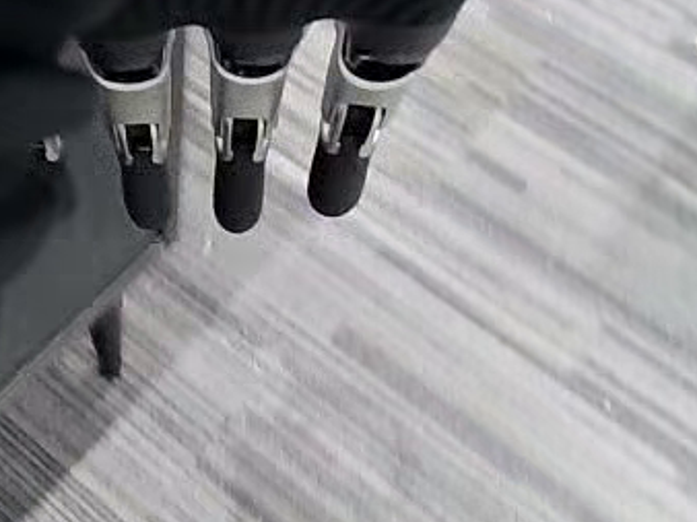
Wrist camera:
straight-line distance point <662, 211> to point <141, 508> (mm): 721
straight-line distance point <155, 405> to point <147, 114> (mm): 504
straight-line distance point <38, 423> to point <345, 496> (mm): 302
